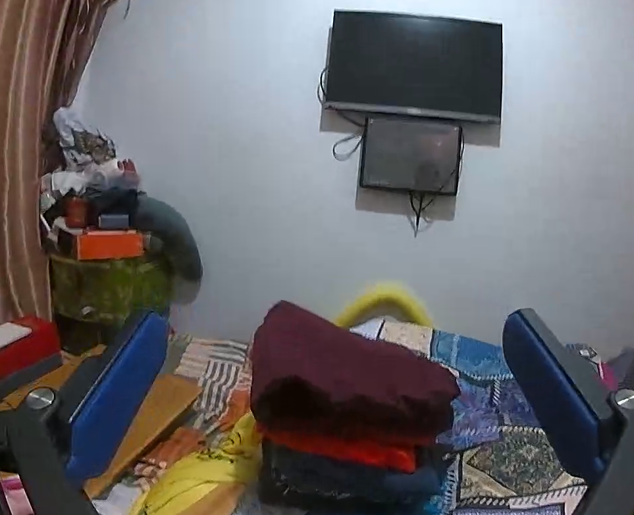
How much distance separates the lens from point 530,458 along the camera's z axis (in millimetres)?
535

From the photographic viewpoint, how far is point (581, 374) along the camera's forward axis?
0.082m

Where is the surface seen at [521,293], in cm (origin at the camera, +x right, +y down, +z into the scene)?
(89.3, 18.4, 162.6)

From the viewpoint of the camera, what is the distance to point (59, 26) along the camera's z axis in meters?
1.420

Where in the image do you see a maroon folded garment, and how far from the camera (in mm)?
(346,371), 501 mm

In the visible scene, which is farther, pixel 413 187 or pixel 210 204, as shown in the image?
pixel 210 204

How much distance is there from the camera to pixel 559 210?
1.524 metres

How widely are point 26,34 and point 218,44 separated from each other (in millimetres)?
933

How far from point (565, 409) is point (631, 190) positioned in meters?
1.961

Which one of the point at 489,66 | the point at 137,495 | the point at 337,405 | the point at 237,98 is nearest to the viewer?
the point at 337,405

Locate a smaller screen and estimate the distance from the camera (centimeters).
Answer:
(411, 156), 153.4 centimeters

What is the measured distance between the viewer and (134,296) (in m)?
1.574

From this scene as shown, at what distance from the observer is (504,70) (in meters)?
1.453

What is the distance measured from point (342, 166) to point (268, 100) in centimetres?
44.1

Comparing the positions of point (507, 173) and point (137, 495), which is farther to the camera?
point (507, 173)

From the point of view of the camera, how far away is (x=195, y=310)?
6.290 ft

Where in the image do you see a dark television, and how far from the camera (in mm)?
(413, 66), 1468 mm

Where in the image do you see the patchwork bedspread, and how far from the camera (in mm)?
(498, 458), 563 mm

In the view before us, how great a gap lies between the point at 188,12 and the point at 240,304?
1446 mm

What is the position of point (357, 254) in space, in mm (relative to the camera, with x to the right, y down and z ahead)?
(174, -13, 1725)

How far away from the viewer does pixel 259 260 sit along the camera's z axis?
5.934ft
